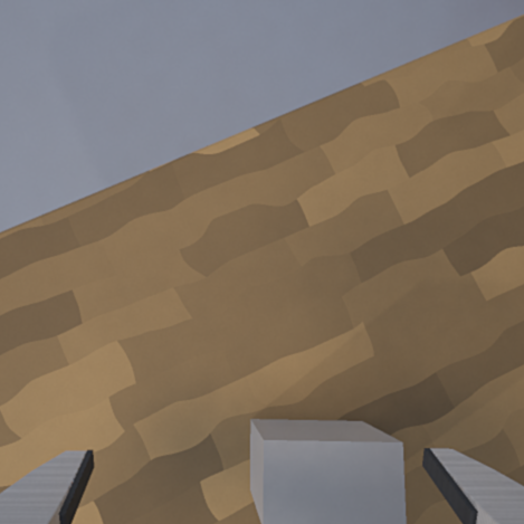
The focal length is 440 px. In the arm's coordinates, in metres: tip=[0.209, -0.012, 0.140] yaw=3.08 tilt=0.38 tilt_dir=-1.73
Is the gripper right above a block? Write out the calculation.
Block: at (326, 475)
Where the gripper would land: (235, 410)
Offset right in the picture ≈ 0.032 m
Offset up in the picture ≈ -0.018 m
Picture right, in the arm's axes = (cos(yaw), sin(yaw)) = (cos(3.08), sin(3.08)) = (-0.998, 0.062)
Picture up, in the arm's axes = (-sin(yaw), cos(yaw)) = (-0.062, -0.998)
Move = offset right · picture right + offset up · picture up = 0.032 · (-0.998, 0.062) + (-0.018) · (-0.062, -0.998) = (-0.031, 0.020) m
Target = tip + move = (0.209, -0.012) + (-0.031, 0.020) = (0.178, 0.008) m
Distance to move = √((-0.031)² + 0.020²) = 0.037 m
Lined up (within 0.02 m)? 0.037 ≥ 0.02, so no
